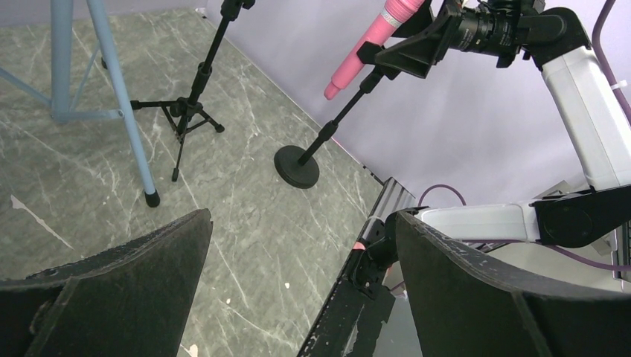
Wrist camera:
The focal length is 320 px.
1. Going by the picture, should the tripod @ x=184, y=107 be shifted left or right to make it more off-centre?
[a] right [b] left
[b]
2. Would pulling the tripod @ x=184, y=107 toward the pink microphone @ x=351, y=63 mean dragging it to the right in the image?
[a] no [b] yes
[b]
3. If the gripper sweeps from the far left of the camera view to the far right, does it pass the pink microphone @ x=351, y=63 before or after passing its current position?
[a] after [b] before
[a]
